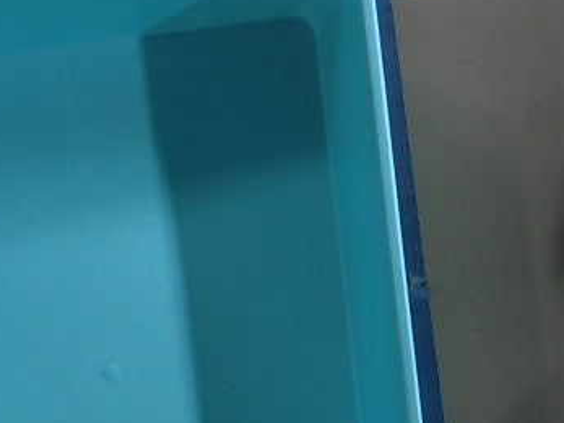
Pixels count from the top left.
what depth is the point at (387,59) at
Tell me briefly.
Answer:
348 millimeters.
I'm wondering how far the point at (17,135) is from the point at (337,181). Tell me briefly.
Answer:
Best guess: 148 millimeters.
camera to the point at (70,170) distance pls
Tell me briefly.
Answer:
Somewhere near 344 millimeters.
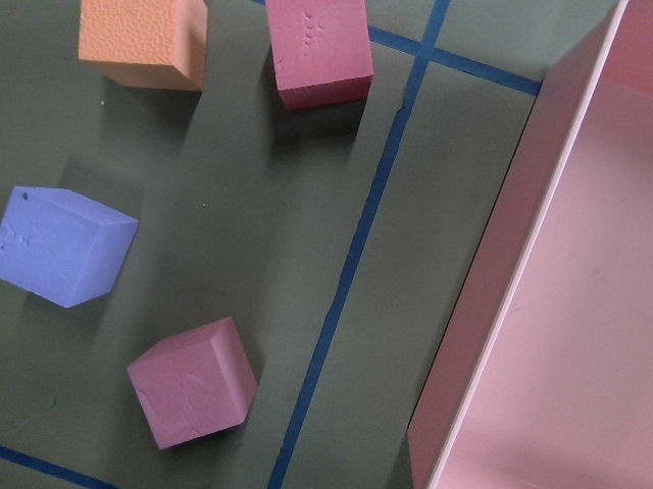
what depth is the point at (422,146) at
Tell me briefly.
Answer:
345 millimeters.
I'm wondering how far the point at (58,174) is from the point at (422,146). Tell me briefly.
Answer:
Best guess: 272 millimeters.
camera to the point at (58,174) distance pls
Tell me briefly.
Answer:
Somewhere near 353 millimeters.
